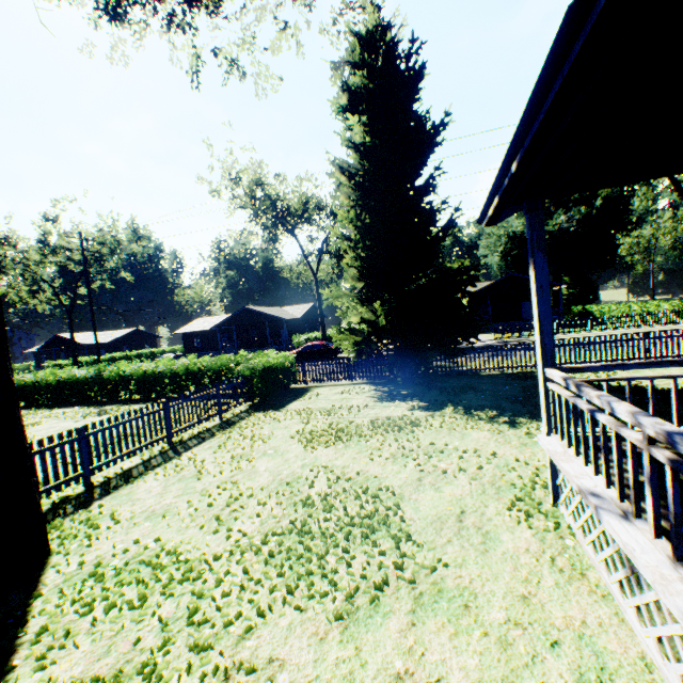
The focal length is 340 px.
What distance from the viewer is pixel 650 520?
105 inches

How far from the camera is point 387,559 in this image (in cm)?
434

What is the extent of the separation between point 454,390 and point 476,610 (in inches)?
398

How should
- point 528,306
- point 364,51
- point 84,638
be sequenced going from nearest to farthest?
point 84,638, point 364,51, point 528,306

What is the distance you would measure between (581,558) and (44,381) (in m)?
27.4

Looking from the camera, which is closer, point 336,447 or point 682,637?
point 682,637

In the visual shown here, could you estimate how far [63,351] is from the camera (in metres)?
65.5

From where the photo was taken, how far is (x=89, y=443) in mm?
7941

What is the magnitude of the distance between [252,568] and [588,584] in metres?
3.90

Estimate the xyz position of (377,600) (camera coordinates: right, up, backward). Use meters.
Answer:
(0.39, -2.83, -3.73)

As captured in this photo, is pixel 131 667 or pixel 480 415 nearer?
pixel 131 667

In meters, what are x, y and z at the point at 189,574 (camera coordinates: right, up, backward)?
(-1.99, -3.05, -4.46)

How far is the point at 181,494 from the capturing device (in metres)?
6.84

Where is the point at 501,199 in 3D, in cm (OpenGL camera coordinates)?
(198, 177, -424)

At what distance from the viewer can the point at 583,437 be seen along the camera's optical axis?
3885mm

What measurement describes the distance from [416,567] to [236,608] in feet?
7.00

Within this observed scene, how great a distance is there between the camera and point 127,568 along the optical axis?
4.74 m

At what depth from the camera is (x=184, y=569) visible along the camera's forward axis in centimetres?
459

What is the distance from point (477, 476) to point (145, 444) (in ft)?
27.8

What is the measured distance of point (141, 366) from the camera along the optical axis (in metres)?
19.6

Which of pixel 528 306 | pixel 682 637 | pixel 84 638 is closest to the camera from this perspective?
pixel 682 637

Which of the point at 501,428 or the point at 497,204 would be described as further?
the point at 501,428

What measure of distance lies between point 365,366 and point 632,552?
14.8m
